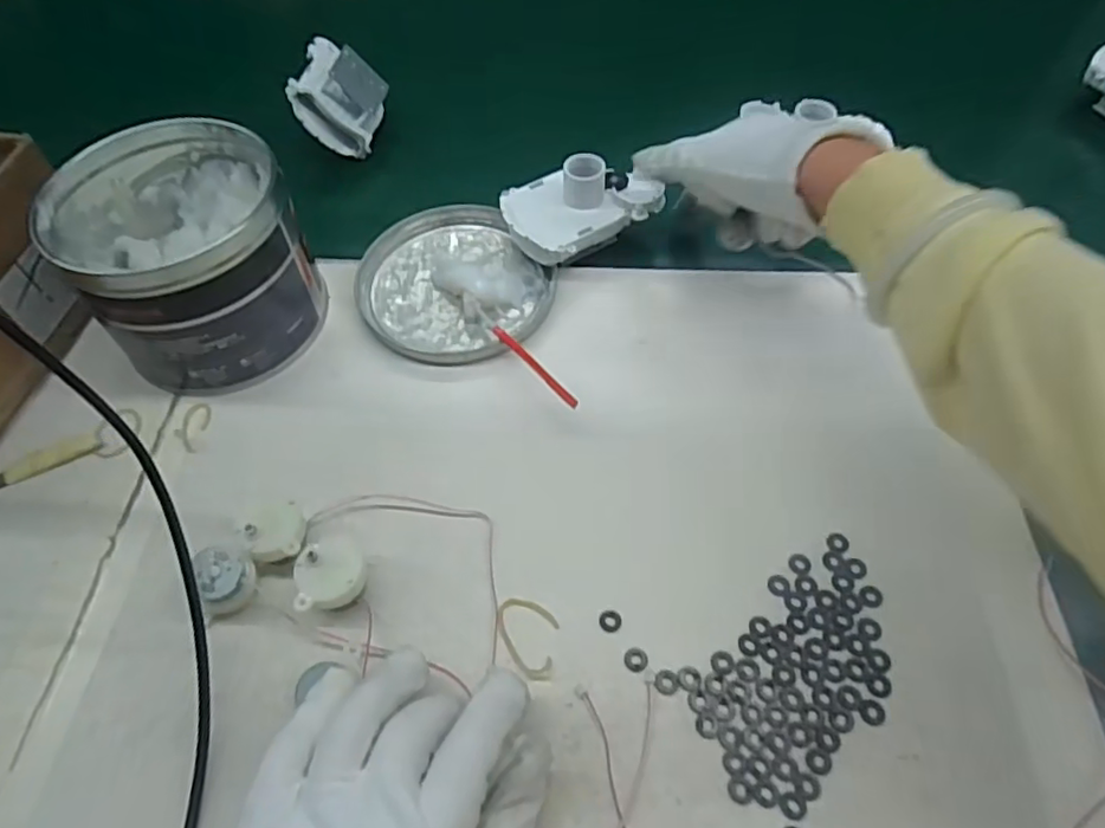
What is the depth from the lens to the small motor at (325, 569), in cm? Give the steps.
Edge pixels: (330, 535), (330, 612)
Physical span across the line of sight: about 3.7 cm
Span in the image = 612 - 535 = 77 px
Focal length: about 690 px
Distance from the camera = focal length * physical span / span in the image = 690 * 3.7 / 77 = 33.2 cm
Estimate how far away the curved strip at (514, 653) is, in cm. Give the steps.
Edge pixels: (527, 599), (527, 679)
Physical span across the line of sight: about 3.8 cm
Span in the image = 679 - 599 = 80 px
Distance from the camera = focal length * physical span / span in the image = 690 * 3.8 / 80 = 32.8 cm
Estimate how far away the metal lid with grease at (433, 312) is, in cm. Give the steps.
Edge pixels: (354, 286), (555, 286)
Physical span across the line of sight: about 13.4 cm
Span in the image = 555 - 354 = 201 px
Distance from the camera = focal length * physical span / span in the image = 690 * 13.4 / 201 = 46.0 cm
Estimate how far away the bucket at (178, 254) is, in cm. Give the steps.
Edge pixels: (128, 128), (230, 390)
Physical span across the line of sight: about 17.2 cm
Span in the image = sqrt((230 - 128)^2 + (390 - 128)^2) = 281 px
Distance from the camera = focal length * physical span / span in the image = 690 * 17.2 / 281 = 42.2 cm
